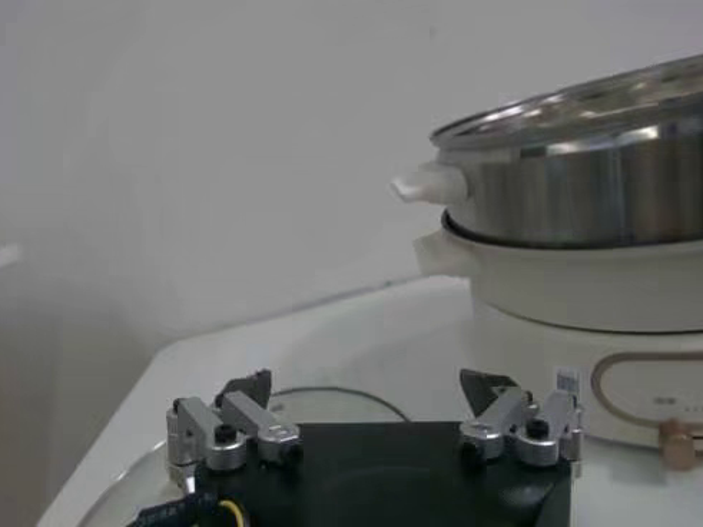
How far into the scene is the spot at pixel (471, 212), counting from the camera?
Close to 0.333 m.
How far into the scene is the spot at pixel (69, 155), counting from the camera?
Close to 0.636 m.
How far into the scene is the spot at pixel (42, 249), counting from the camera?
Close to 0.672 m.
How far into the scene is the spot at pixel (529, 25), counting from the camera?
Close to 0.608 m.
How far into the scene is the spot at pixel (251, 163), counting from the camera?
Close to 0.648 m.
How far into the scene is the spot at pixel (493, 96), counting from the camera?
Close to 0.632 m.
